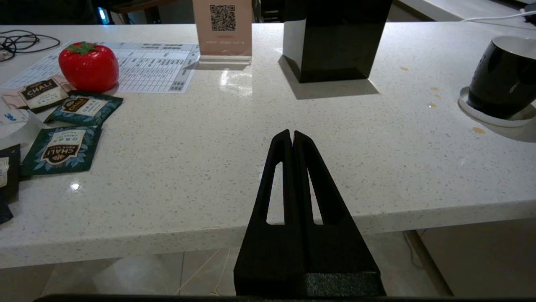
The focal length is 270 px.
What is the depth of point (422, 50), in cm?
61.6
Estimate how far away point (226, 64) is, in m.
0.539
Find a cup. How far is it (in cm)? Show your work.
Pixel: (502, 79)
Edge pixels: (498, 117), (511, 36)
Span in the image = sqrt((511 - 498)^2 + (117 - 36)^2) = 82 px
Physical span: about 12.0 cm
Depth = focal length * physical span / span in the image = 270 * 12.0 / 82 = 39.5 cm
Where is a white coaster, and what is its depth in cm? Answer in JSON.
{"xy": [473, 110], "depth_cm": 42.2}
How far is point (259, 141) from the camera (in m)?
0.368
